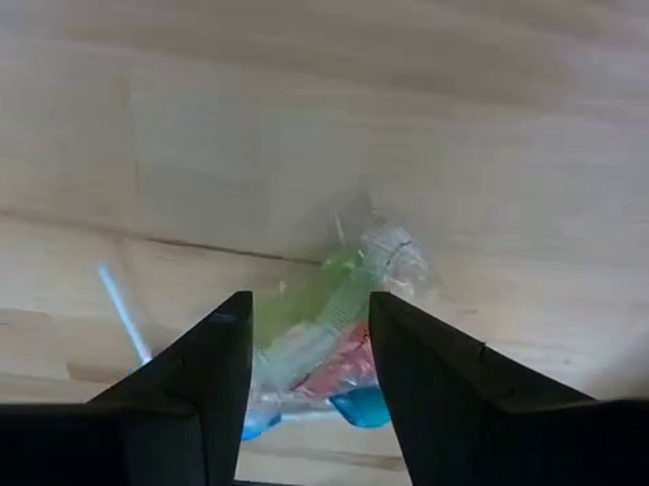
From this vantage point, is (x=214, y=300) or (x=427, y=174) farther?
(x=214, y=300)

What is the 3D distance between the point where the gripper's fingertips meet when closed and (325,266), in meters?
0.014

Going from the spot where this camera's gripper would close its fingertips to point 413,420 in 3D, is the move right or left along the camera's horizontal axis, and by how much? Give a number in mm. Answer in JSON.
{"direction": "right", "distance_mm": 17}

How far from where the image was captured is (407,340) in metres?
0.086

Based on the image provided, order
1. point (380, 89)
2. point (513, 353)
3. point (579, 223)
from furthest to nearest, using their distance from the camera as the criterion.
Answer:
point (513, 353) → point (579, 223) → point (380, 89)

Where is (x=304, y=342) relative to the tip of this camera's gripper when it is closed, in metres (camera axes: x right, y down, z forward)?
(-0.005, 0.010, 0.014)

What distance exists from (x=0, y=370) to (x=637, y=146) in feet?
0.726

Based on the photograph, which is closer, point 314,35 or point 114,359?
point 314,35

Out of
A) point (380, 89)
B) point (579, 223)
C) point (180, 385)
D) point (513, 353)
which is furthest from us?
point (513, 353)

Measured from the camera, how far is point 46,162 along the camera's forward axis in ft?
0.317

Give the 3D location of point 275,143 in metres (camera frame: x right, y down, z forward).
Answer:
(-0.011, -0.022, 0.095)

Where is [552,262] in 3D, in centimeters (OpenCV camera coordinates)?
(6.1, 0.5, 12.5)

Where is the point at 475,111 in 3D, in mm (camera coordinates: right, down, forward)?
(30, -27, 92)

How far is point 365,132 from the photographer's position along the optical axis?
0.309 feet

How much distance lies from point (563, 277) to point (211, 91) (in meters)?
0.107

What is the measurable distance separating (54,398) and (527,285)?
0.195 metres

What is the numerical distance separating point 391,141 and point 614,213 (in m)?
0.060

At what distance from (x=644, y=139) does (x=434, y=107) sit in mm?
45

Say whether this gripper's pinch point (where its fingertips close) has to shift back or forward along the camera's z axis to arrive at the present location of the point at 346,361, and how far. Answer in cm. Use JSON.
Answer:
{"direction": "forward", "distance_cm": 1.8}

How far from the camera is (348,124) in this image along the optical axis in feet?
0.304

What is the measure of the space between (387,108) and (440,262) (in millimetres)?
50

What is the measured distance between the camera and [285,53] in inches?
3.11

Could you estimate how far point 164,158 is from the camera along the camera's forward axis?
97 millimetres

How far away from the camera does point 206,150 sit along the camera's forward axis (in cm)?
9.6

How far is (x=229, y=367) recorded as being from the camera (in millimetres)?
71

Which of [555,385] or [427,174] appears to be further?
[427,174]

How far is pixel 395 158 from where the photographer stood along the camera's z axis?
9.9 centimetres
